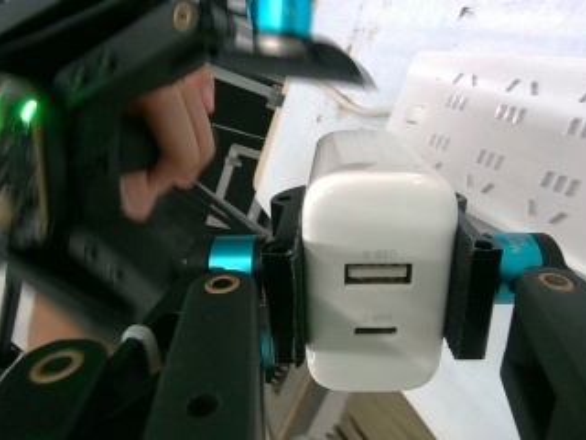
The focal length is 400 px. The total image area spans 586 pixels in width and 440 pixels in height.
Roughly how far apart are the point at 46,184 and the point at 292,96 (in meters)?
0.44

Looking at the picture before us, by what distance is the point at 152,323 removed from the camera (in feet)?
0.25

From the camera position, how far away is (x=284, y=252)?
8.3cm

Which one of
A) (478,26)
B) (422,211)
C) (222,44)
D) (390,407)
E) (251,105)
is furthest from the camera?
(251,105)

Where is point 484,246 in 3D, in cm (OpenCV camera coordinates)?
(4.0, 0.6, 8.0)

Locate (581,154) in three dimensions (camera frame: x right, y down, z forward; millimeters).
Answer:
(124, -28, 161)

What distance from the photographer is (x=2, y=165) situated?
0.14 meters

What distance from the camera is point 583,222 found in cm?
15.5

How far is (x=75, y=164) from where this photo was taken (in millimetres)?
144

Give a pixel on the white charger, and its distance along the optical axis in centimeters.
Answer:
(368, 275), 8.8 centimeters

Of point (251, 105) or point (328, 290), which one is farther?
point (251, 105)

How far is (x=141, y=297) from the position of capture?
143 mm

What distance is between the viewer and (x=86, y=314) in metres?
0.15

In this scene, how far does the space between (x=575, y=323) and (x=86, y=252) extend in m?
0.15

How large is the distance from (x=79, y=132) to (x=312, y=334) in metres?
0.10

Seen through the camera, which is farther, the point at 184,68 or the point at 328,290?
the point at 184,68

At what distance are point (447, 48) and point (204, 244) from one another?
275 mm

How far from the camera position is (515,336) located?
0.07m
